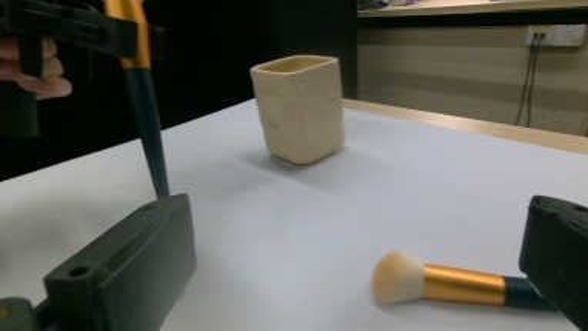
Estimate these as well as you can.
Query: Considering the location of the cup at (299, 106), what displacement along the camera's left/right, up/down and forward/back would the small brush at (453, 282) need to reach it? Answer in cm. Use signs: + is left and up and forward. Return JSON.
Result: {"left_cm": 10.4, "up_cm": 13.9, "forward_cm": 15.0}
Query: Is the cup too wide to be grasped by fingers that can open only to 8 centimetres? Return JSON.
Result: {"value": true}
